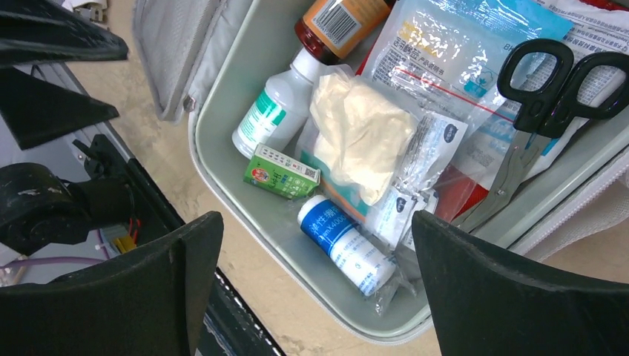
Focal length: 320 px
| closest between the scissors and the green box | scissors |
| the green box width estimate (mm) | 33 |
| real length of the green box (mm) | 54 |
